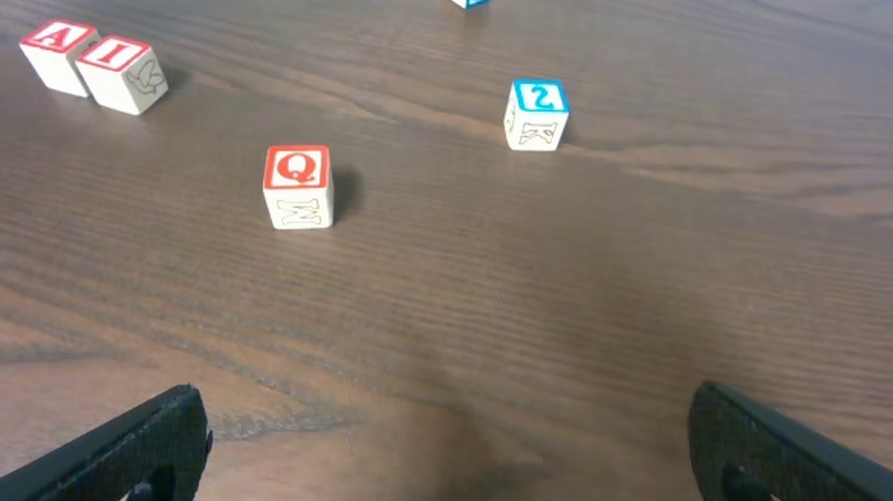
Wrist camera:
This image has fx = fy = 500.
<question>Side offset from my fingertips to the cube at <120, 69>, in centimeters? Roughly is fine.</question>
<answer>Left: 18 cm</answer>
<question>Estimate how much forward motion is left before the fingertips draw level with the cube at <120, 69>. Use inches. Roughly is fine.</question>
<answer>9 in</answer>
